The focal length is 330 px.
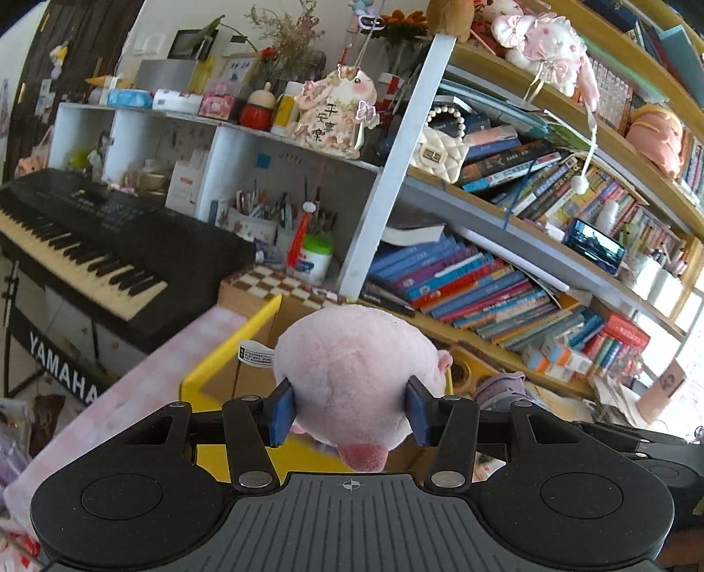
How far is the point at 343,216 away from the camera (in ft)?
2.860

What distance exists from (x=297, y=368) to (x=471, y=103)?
0.635m

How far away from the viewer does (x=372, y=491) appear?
0.057 m

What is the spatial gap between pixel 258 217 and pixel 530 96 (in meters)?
0.700

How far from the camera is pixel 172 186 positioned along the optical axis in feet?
2.463

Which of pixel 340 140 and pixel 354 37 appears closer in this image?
pixel 340 140

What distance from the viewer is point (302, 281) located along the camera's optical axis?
0.659m

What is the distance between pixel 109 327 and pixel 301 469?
398 millimetres

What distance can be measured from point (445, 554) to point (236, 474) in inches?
1.77

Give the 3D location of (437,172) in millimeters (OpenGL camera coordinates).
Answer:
(160, 251, -578)

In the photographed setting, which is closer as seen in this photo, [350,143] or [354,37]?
[350,143]

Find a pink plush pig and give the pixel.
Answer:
(356, 373)

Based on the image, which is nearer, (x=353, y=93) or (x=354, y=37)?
(x=353, y=93)

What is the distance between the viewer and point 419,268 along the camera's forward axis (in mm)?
723

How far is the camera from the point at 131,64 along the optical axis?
30.80 inches

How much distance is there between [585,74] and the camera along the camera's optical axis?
1.378 feet

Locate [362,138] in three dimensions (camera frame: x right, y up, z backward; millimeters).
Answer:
(17, 314, -568)

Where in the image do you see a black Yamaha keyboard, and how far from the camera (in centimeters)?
(88, 245), 50.5 centimeters

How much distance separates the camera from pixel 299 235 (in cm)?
66.1

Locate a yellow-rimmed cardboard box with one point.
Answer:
[233,352]
